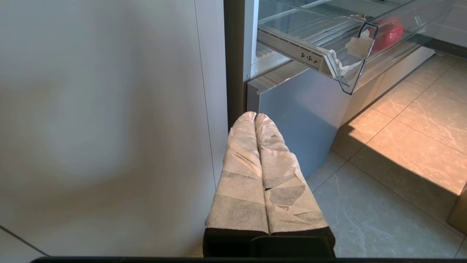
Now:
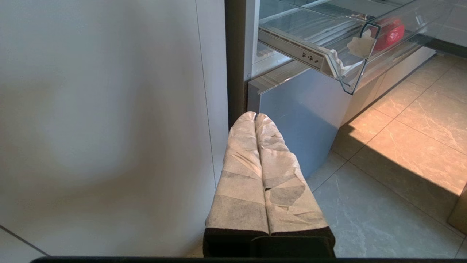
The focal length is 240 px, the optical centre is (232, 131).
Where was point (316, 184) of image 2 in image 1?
[316, 184]
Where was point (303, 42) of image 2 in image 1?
[301, 43]
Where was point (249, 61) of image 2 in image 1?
[248, 62]
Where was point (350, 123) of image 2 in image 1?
[350, 123]
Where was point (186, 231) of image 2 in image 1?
[186, 232]
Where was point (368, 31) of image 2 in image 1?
[366, 31]
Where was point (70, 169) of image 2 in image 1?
[70, 170]
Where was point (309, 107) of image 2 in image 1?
[308, 107]
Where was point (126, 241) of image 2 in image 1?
[126, 241]
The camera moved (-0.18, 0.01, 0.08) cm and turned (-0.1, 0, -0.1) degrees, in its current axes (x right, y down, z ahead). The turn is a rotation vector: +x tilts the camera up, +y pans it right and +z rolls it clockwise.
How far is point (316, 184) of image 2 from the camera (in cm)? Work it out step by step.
Match in image 1: (316, 184)
Lens distortion: small
Without the rotation = (316, 184) rotated by (0.1, 0, 0.1) degrees = (316, 184)
Disparity in x = 316 − 316 = 0 px, too small to triangulate
Depth ≈ 131.5 cm
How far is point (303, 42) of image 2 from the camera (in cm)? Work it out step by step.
Match in image 1: (301, 43)
Lens distortion: small
Without the rotation = (301, 43) rotated by (0.1, 0, 0.1) degrees = (301, 43)
Disparity in x = 301 − 303 = -2 px, too small to triangulate
Depth ≈ 52.4 cm
